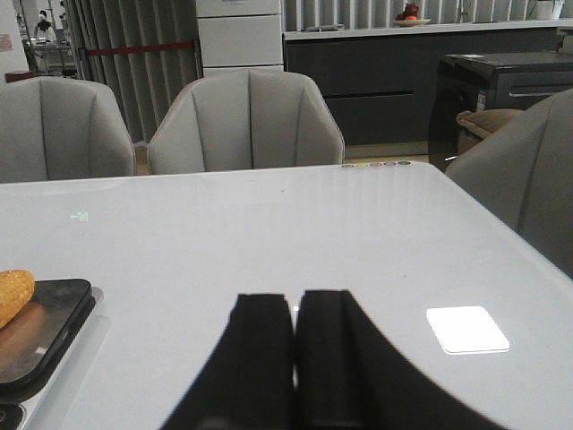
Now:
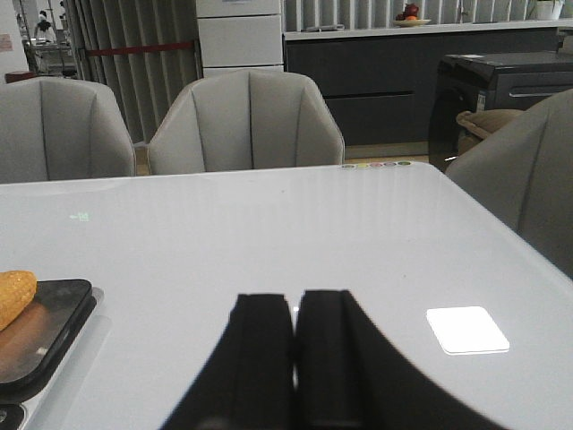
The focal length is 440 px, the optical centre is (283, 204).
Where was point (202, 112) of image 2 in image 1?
[202, 112]
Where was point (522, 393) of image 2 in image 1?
[522, 393]
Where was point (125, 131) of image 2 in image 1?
[125, 130]
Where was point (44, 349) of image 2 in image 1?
[43, 349]
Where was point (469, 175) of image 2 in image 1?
[469, 174]
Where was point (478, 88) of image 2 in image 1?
[478, 88]
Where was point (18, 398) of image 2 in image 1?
[17, 398]
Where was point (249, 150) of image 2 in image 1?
[249, 150]
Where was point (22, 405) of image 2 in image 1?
[21, 405]
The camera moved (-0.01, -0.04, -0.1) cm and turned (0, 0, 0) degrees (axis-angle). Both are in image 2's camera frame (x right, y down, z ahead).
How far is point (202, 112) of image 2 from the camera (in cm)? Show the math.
Same point in image 1: (202, 112)
Lens distortion: small
Without the rotation = (202, 112) rotated by (0, 0, 0) degrees = (202, 112)
Shift in x = 202 − 202 = 0 px, too small to triangulate
Estimated depth ≈ 112.4 cm
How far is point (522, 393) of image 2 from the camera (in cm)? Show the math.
Same point in image 1: (522, 393)
Lens distortion: small
Without the rotation = (522, 393) rotated by (0, 0, 0) degrees = (522, 393)
Shift in x = 522 − 522 = 0 px, too small to triangulate
Estimated depth ≈ 33.7 cm
